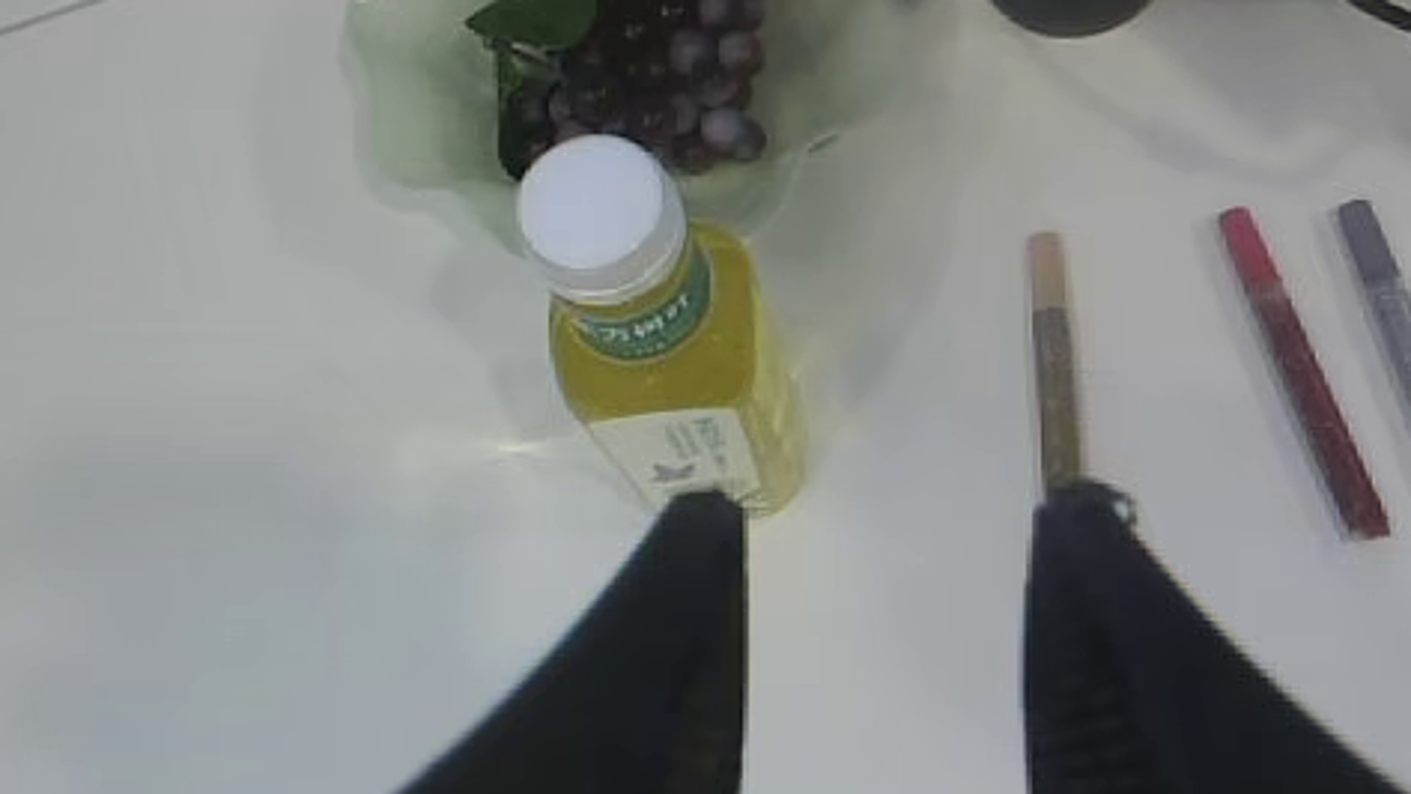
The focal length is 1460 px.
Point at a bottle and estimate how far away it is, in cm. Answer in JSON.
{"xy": [666, 356], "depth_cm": 40.6}
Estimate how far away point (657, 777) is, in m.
0.081
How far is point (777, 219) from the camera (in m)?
0.586
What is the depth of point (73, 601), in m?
0.538
